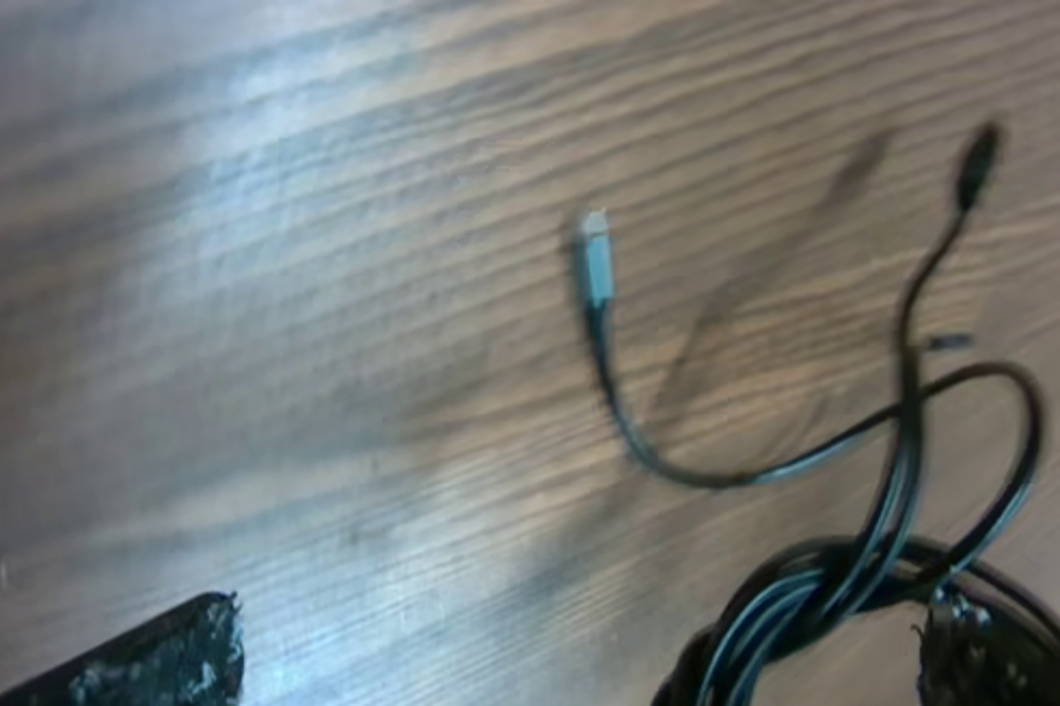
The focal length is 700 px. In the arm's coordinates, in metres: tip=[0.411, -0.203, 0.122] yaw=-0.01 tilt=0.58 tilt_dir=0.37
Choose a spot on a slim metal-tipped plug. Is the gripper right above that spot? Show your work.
Slim metal-tipped plug: at (592, 229)
Spot straight below the gripper: (352, 408)
Error right in the picture ≈ 0.081 m
Error up in the picture ≈ 0.050 m
Picture right, in the arm's axes = (cos(yaw), sin(yaw)) = (cos(-0.01), sin(-0.01)) = (1.000, -0.010)
Picture up, in the arm's axes = (-sin(yaw), cos(yaw)) = (0.010, 1.000)
Move = error right × picture right + error up × picture up = 0.081 × (1.000, -0.010) + 0.050 × (0.010, 1.000) = (0.082, 0.049) m
Target = tip + move = (0.411, -0.203) + (0.082, 0.049) = (0.493, -0.154) m
Length of the move = √(0.082² + 0.049²) = 0.096 m
Lined up (within 0.02 m)? 0.096 ≥ 0.02, so no
